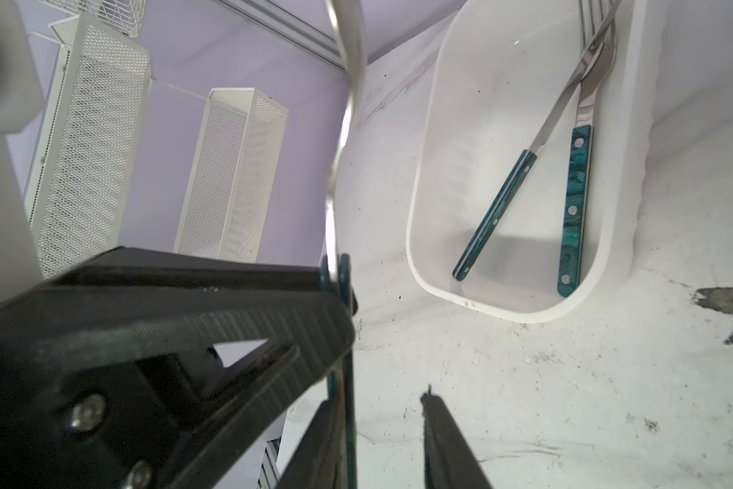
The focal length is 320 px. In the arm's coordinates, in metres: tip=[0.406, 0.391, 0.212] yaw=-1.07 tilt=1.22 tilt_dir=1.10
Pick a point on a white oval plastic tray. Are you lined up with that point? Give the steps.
White oval plastic tray: pixel (512, 42)
Going straight down, the gripper lands at: (640, 396)
Offset right in the image: about -0.013 m
Offset up in the image: about 0.277 m
Image right, in the arm's axes = (cos(yaw), sin(yaw)) = (cos(-1.07), sin(-1.07)) = (0.480, -0.877)
Image up, in the arm's axes = (-sin(yaw), cos(yaw)) = (0.877, 0.480)
Move = offset right * image right + offset up * image up = -0.013 * (0.480, -0.877) + 0.277 * (0.877, 0.480) = (0.237, 0.144) m
Target = tip + move = (0.406, 0.391) + (0.237, 0.144) = (0.643, 0.535) m
Length of the move = sqrt(0.237^2 + 0.144^2) = 0.277 m
Lined up (within 0.02 m)? 0.277 >= 0.02, so no
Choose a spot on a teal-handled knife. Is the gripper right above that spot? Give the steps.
Teal-handled knife: pixel (522, 168)
Going straight down, the gripper lands at: (640, 396)
Offset right in the image: about -0.026 m
Offset up in the image: about 0.152 m
Image right, in the arm's axes = (cos(yaw), sin(yaw)) = (cos(-1.07), sin(-1.07)) = (0.480, -0.877)
Image up, in the arm's axes = (-sin(yaw), cos(yaw)) = (0.877, 0.480)
Move = offset right * image right + offset up * image up = -0.026 * (0.480, -0.877) + 0.152 * (0.877, 0.480) = (0.121, 0.096) m
Target = tip + move = (0.406, 0.391) + (0.121, 0.096) = (0.527, 0.487) m
Length of the move = sqrt(0.121^2 + 0.096^2) = 0.154 m
Lined up (within 0.02 m)? 0.154 >= 0.02, so no
